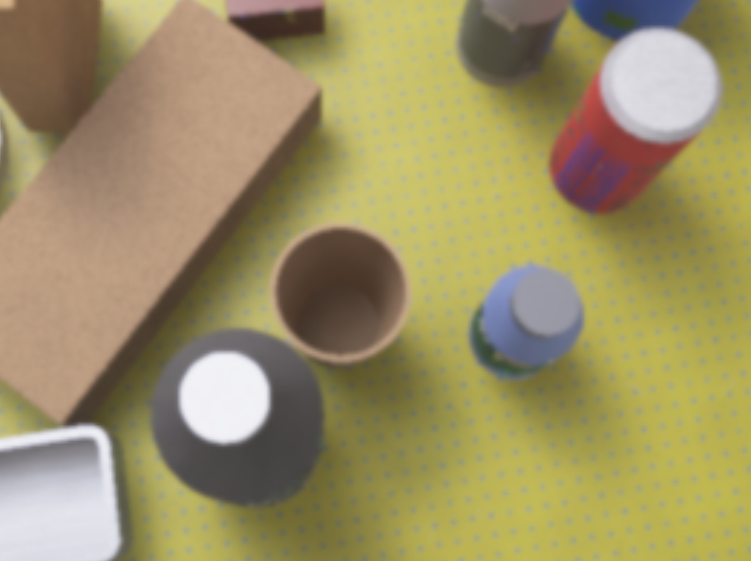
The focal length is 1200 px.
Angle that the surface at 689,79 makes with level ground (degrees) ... 0
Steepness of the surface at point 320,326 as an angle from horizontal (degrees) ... 0
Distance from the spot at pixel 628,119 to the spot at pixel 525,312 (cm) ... 9.6
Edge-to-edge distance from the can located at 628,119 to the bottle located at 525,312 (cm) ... 5.4
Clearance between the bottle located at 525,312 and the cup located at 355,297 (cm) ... 4.0
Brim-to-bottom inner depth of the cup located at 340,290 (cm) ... 9.3
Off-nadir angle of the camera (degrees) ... 12
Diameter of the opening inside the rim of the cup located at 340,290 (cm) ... 5.9
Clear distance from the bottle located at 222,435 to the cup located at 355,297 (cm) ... 0.7
